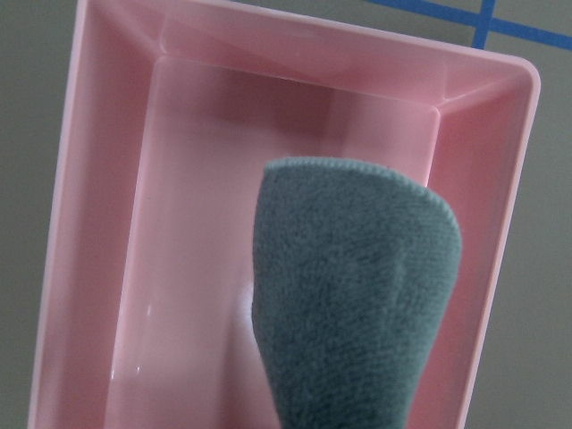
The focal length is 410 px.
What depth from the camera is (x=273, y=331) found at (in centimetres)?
16.4

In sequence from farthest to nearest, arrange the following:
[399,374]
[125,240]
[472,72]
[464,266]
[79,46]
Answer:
[125,240]
[464,266]
[472,72]
[79,46]
[399,374]

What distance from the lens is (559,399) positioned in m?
0.36

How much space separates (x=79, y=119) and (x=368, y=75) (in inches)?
7.09

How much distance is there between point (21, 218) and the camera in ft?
1.04

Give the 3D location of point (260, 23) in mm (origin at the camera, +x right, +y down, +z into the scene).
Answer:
(-14, -102, 222)

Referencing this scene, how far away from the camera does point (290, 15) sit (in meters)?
0.21

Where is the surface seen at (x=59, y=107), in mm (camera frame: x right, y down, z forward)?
(-171, -79, 310)

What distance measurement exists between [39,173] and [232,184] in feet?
0.48

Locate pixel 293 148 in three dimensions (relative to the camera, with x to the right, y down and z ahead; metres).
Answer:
(0.005, -0.050, 0.318)

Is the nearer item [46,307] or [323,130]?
[46,307]

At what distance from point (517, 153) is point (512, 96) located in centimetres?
3.6

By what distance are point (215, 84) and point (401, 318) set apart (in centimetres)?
22.8

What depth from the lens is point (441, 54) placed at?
223 millimetres

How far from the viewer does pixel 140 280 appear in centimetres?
32.3

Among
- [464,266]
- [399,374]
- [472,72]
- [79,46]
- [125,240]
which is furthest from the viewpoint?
[125,240]

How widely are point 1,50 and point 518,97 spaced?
354 mm

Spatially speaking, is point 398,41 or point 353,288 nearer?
point 353,288

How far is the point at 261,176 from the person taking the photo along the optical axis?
0.32 m

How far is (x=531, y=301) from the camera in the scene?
1.136 feet

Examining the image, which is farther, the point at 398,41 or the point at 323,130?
the point at 323,130

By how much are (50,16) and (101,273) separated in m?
0.19

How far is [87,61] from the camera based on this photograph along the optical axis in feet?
0.71
